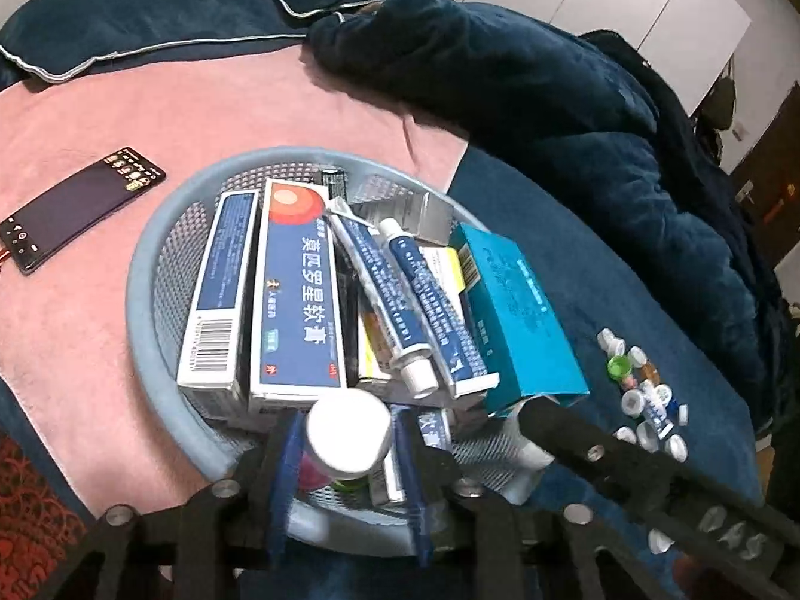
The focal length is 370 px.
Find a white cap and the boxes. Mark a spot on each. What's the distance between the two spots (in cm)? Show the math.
White cap: pixel (348, 434), depth ≈ 11.3 cm
Boxes: pixel (293, 298), depth ≈ 15.4 cm
Difference in the image plane ≈ 5.1 cm
Depth difference = 15.4 − 11.3 = 4.1 cm
Total distance = √(difference in the image plane² + depth difference²) = √(5.1² + 4.1²) = 6.5 cm
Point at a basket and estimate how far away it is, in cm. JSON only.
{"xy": [148, 263], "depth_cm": 14.5}
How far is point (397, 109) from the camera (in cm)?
56.8
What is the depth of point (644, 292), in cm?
54.9
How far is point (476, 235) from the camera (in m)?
0.23
